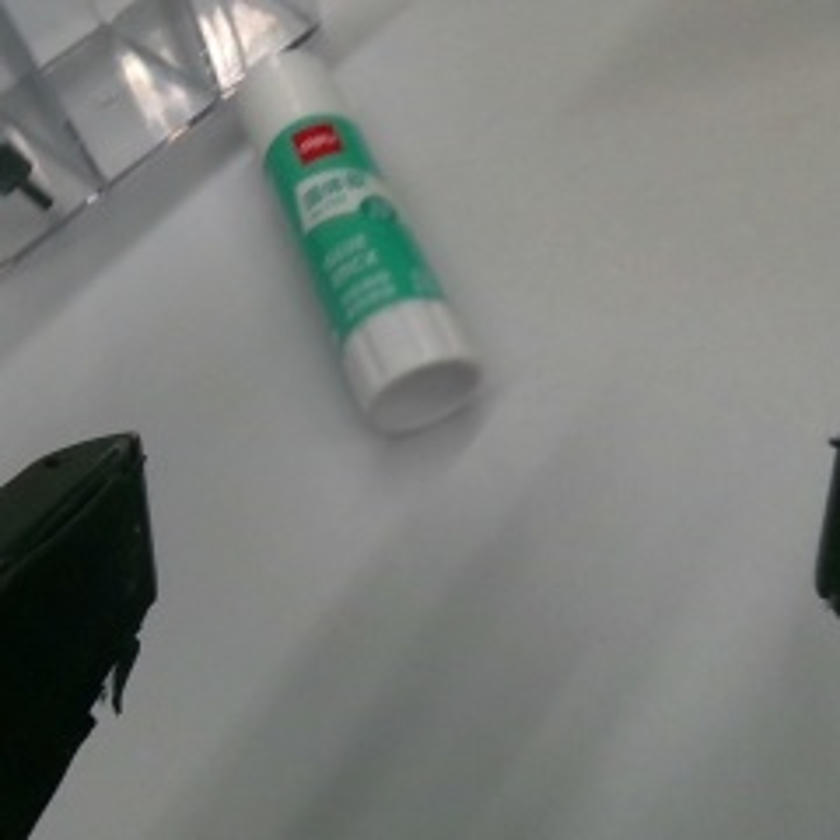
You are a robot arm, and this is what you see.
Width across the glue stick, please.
2.2 centimetres
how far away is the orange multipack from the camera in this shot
not in this picture
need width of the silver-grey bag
not in frame
